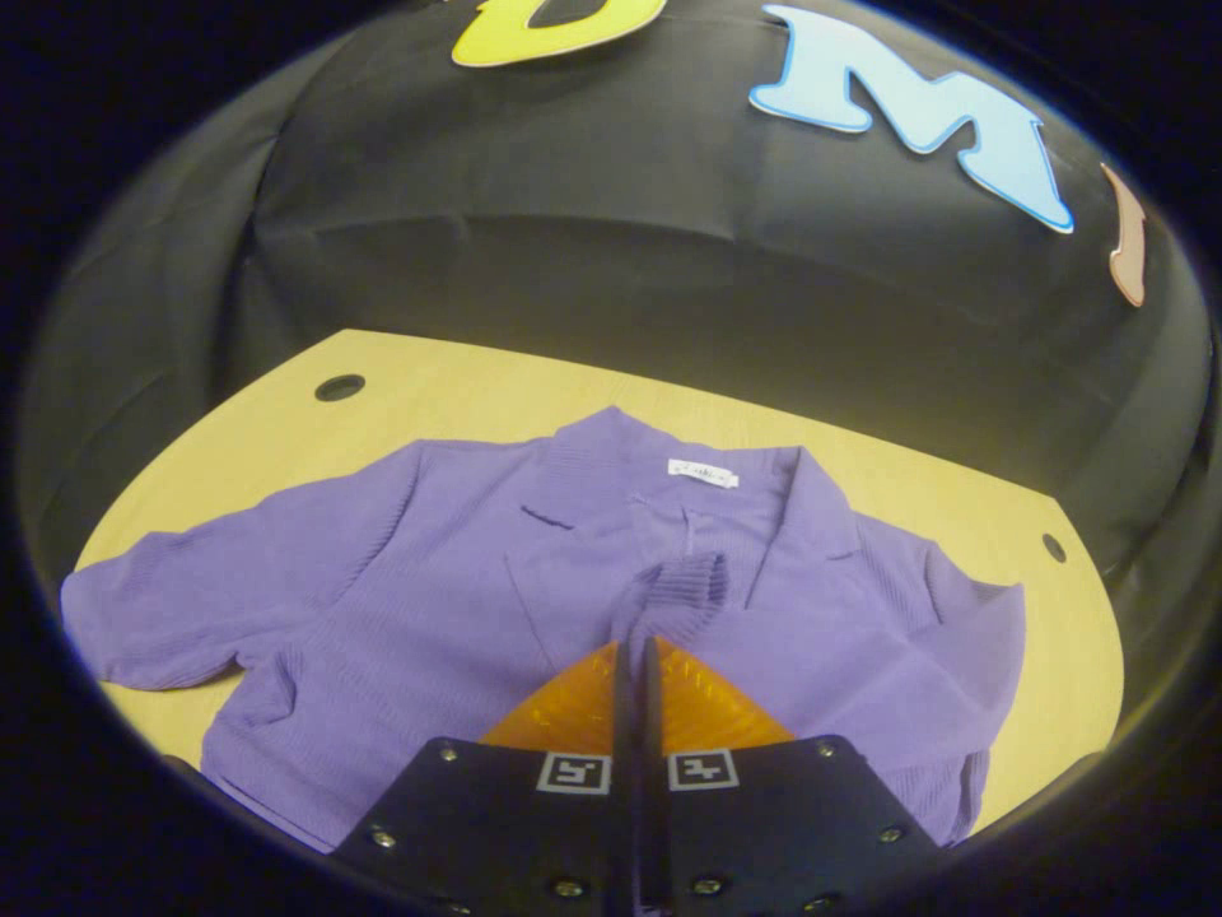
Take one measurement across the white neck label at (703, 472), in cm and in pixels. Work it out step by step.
Actual size ≈ 5.3 cm
Edge pixels: (667, 464), (738, 481)
Size in the image = √((738 − 667)² + (481 − 464)²) = 73 px
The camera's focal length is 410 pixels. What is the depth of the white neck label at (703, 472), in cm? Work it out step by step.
Distance = focal length × actual size / size in the image = 410 × 5.3 / 73 = 29.8 cm
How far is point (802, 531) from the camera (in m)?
0.25
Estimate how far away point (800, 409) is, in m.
0.40
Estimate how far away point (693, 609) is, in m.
0.17
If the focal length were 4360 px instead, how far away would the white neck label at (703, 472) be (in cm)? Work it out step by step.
Distance = focal length × actual size / size in the image = 4360 × 5.3 / 73 = 316.5 cm
